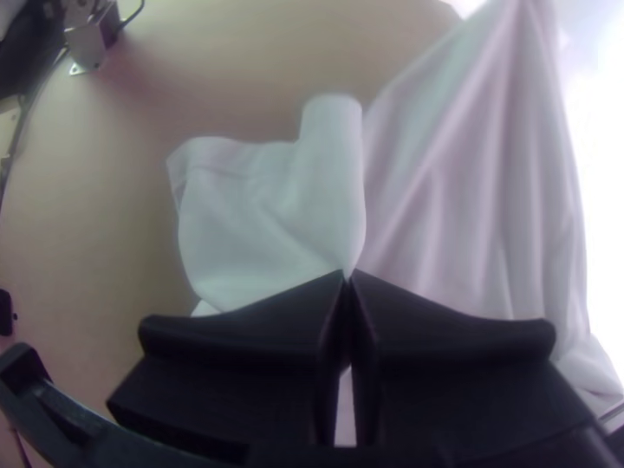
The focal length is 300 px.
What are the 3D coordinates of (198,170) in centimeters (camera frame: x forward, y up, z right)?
(23.4, 5.1, -9.6)

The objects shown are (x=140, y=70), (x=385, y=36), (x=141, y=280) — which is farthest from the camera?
(x=385, y=36)

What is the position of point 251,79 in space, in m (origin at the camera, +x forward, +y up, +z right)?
(0.296, 0.169, -0.072)

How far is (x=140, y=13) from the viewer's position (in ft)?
0.984

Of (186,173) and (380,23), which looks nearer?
(186,173)

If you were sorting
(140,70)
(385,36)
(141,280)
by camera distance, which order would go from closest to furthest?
1. (141,280)
2. (140,70)
3. (385,36)

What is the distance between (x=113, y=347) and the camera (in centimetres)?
19.3

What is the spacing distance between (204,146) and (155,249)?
0.330ft

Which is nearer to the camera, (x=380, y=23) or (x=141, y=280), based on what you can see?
(x=141, y=280)

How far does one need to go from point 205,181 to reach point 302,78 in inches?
6.85

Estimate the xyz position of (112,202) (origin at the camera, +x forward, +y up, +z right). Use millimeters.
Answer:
(227, 22, -184)

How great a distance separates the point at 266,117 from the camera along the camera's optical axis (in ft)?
0.931

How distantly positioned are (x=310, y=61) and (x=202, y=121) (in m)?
0.157

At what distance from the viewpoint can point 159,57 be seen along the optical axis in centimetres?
28.2

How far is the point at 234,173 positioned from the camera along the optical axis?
0.771ft

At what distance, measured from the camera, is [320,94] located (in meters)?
0.307

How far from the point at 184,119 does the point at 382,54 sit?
0.925ft

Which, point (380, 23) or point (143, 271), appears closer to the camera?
point (143, 271)

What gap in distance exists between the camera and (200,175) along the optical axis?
0.762 ft

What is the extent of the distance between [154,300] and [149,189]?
0.097m

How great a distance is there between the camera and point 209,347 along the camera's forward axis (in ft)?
0.138

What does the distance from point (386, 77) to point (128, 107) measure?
0.316m

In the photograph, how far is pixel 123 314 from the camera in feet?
0.669
